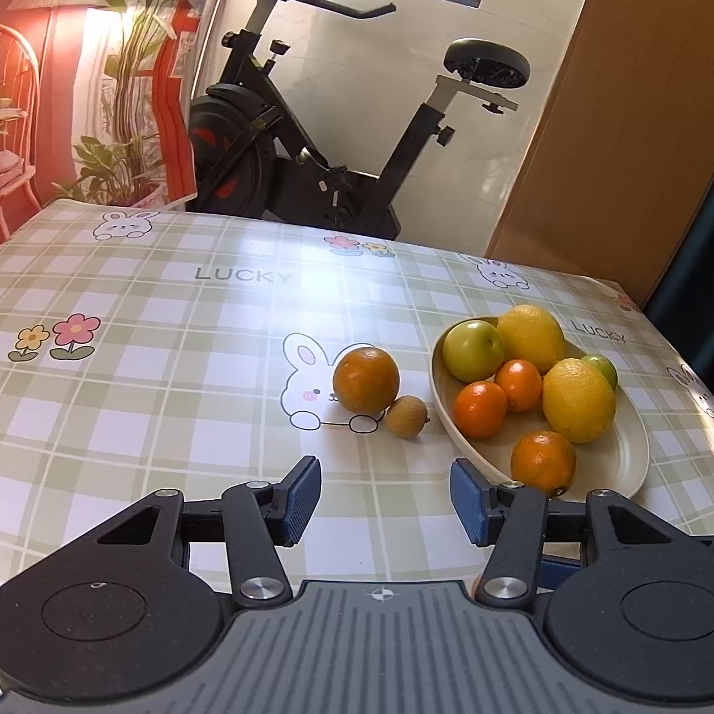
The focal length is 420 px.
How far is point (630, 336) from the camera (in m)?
0.481
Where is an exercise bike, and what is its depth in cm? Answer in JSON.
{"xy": [236, 123], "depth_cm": 94.9}
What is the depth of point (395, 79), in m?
1.067
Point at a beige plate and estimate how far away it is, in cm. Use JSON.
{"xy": [614, 462], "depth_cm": 28.2}
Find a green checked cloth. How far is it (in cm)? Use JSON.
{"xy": [125, 355], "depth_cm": 24.9}
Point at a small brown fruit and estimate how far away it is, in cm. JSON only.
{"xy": [408, 415], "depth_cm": 25.3}
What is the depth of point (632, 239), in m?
0.587
